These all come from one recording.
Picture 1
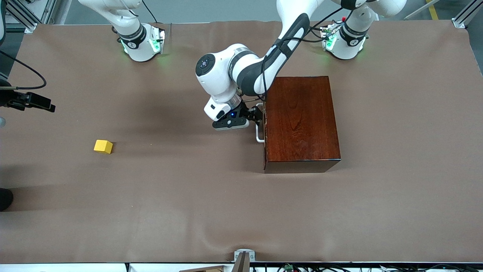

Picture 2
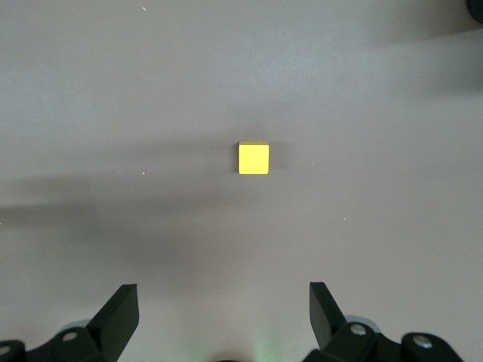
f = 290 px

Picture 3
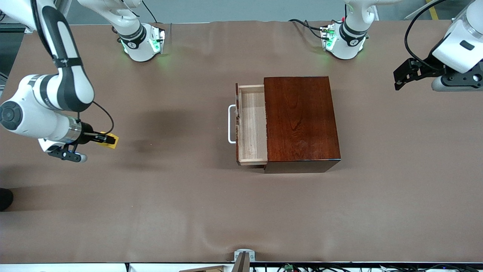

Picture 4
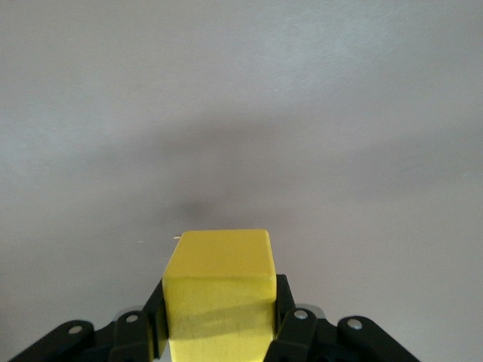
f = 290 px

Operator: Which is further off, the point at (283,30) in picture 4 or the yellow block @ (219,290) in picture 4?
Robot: the point at (283,30) in picture 4
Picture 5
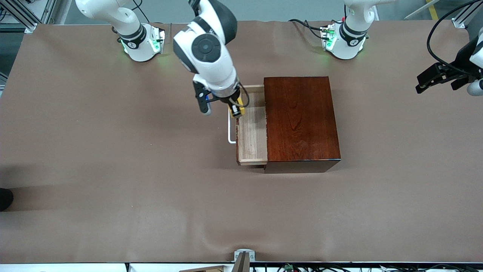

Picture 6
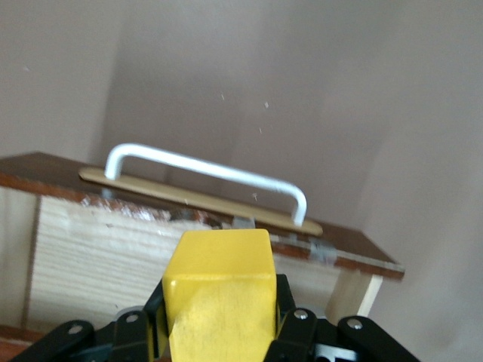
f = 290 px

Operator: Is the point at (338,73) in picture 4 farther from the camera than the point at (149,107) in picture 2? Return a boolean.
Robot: false
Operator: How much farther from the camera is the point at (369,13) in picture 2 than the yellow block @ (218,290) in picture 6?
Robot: 0.342m
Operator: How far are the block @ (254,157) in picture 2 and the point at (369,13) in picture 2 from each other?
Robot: ~0.299m
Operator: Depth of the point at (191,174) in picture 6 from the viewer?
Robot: ~0.383m
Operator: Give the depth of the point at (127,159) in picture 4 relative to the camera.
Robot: ~0.317m
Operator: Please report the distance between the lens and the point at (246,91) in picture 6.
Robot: ~0.361m
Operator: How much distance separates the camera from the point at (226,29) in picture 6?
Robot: ~0.341m
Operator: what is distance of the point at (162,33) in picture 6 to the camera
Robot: ~0.340m
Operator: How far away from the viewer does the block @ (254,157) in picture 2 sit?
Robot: ~0.488m
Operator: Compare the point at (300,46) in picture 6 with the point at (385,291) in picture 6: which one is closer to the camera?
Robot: the point at (300,46) in picture 6
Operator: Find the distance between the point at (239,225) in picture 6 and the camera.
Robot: ~0.222m
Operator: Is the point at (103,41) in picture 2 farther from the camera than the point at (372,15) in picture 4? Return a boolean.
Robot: true
